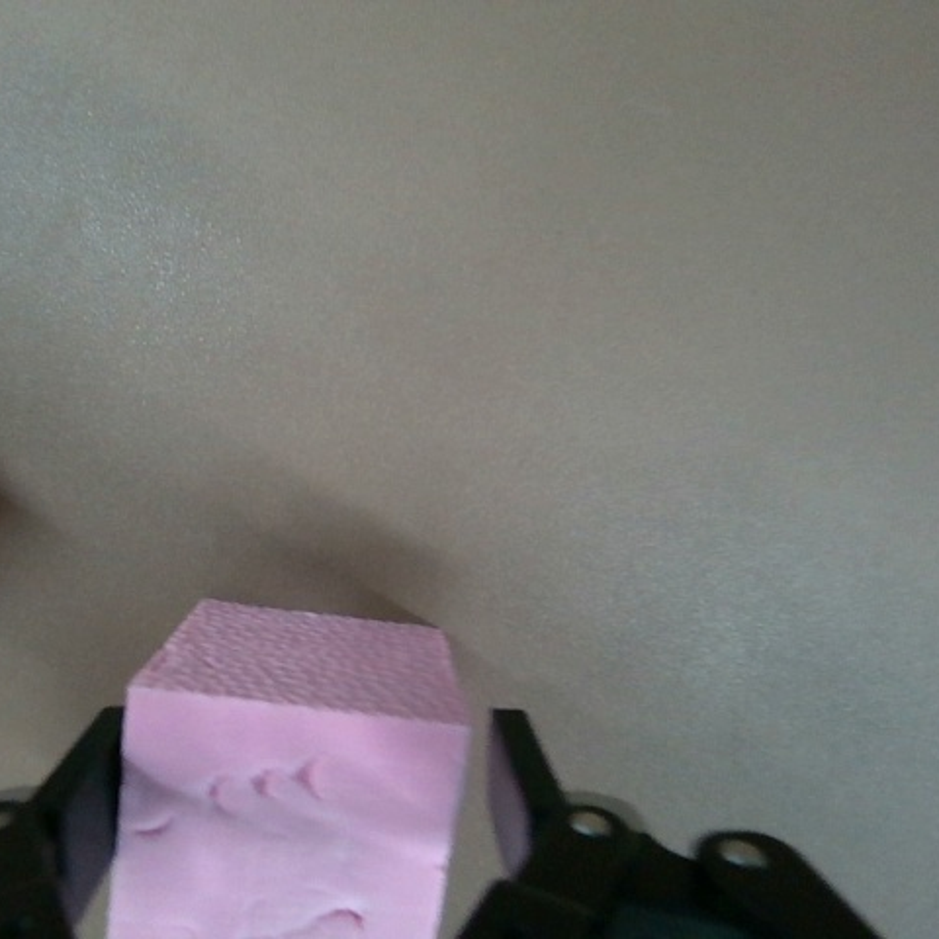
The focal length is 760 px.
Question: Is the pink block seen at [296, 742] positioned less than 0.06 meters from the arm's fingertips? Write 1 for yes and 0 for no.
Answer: 1

